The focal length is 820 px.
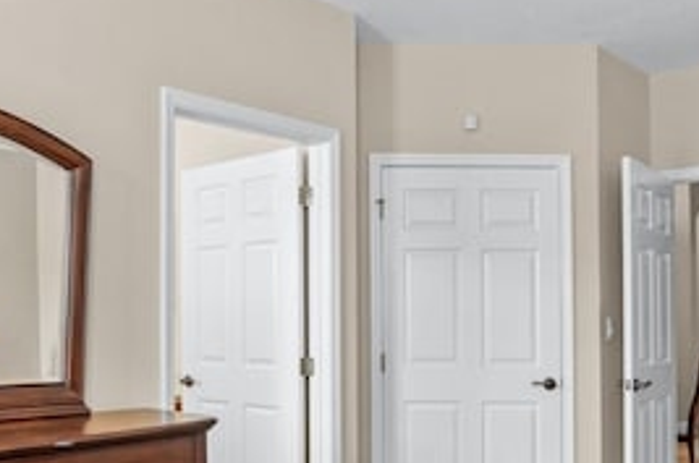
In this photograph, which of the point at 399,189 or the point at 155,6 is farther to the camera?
the point at 399,189

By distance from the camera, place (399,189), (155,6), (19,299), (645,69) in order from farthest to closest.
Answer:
(645,69) → (399,189) → (155,6) → (19,299)

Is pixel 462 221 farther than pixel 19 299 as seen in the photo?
Yes

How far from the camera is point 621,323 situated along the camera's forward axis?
15.2 ft

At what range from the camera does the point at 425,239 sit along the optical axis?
436 centimetres

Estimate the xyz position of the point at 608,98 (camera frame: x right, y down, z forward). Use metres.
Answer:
(1.37, -0.69, 4.72)

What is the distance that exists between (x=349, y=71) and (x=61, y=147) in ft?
5.51

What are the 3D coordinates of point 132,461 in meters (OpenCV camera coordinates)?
(-0.62, 0.66, 2.22)

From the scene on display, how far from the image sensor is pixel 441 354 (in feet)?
14.1

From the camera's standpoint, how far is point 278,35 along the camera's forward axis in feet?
12.1

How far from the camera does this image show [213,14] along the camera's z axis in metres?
3.39

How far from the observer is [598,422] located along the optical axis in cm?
434

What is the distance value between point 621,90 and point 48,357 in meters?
3.59

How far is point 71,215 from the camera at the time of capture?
2.75 m

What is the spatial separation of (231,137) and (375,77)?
0.81m

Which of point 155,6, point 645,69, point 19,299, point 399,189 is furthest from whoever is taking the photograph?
point 645,69

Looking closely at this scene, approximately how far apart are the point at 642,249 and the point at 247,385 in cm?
221

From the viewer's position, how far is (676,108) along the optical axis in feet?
17.0

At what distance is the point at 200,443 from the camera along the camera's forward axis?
8.01 ft

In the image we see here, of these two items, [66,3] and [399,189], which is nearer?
[66,3]

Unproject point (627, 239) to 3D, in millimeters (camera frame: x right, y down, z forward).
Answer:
(1377, 64, 4315)

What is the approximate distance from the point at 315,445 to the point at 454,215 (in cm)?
145

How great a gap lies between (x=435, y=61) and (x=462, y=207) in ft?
2.61
